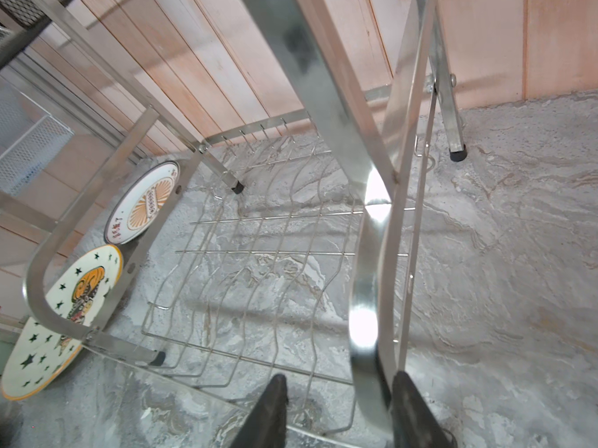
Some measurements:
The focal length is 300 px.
Q1. Is the dish rack located at column 295, row 251 rightward of where the gripper currently is?
[a] Yes
[b] No
A1. [b] No

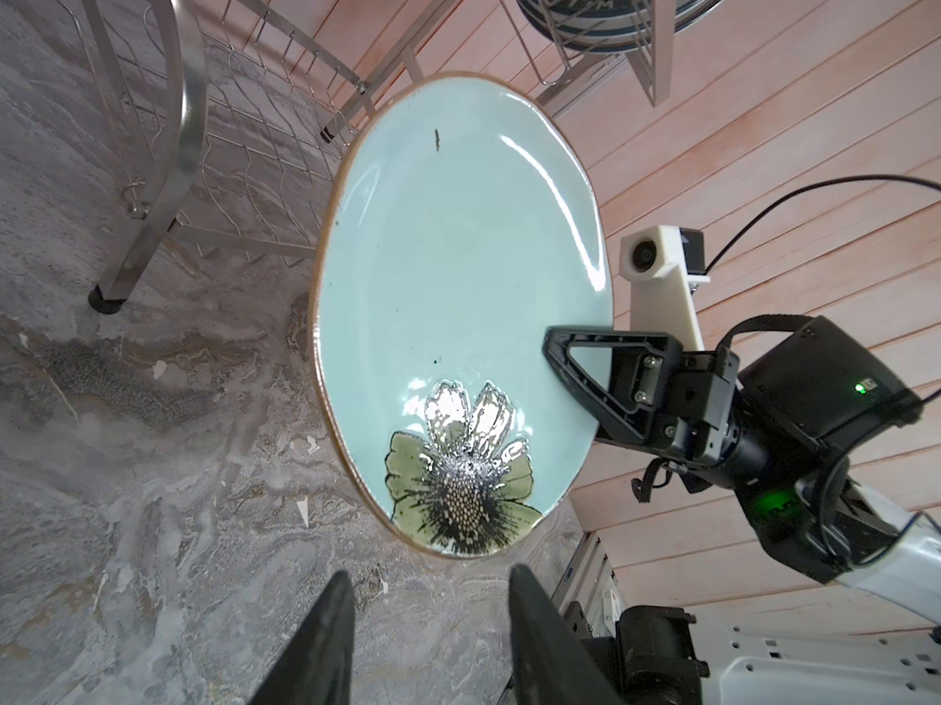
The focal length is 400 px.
Q2. Is the flowered plate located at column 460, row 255 rightward of where the gripper currently is?
[a] No
[b] Yes
A2. [b] Yes

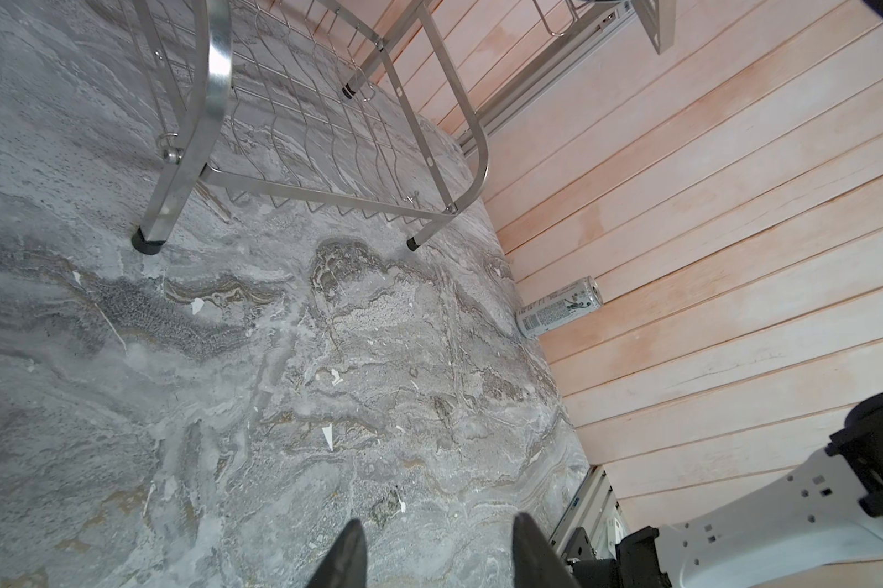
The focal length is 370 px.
Q3. Is the dish rack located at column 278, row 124 rightward of where the gripper currently is?
[a] Yes
[b] No
A3. [b] No

